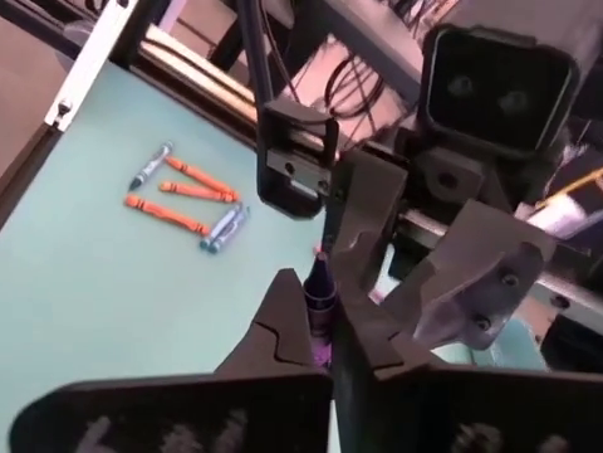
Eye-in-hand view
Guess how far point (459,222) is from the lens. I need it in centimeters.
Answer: 14.3 centimeters
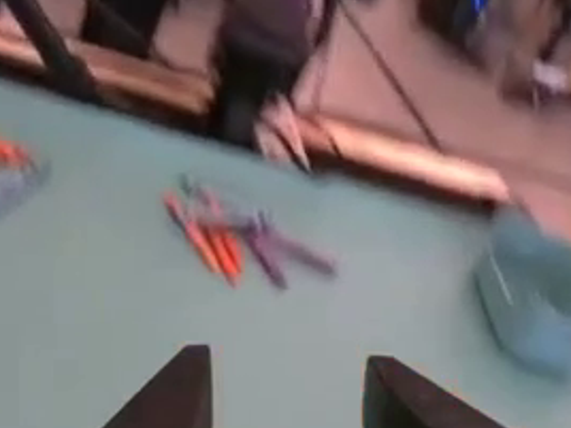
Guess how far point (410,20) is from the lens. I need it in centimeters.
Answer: 492.4 centimeters
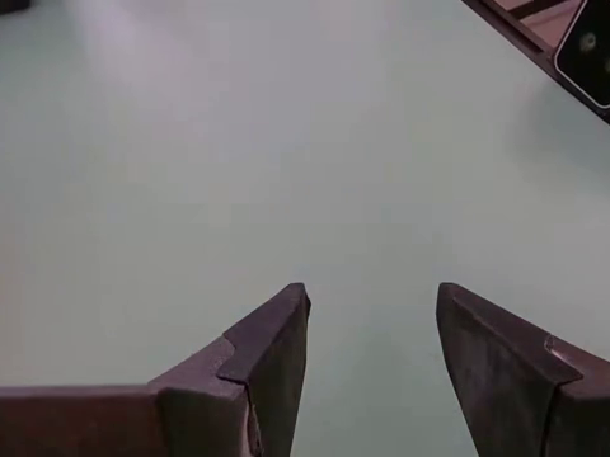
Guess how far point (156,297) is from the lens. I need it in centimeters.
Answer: 18.5 centimeters
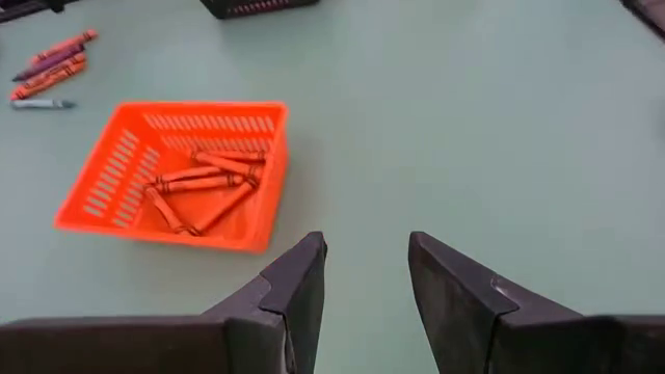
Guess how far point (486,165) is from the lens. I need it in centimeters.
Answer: 26.2 centimeters
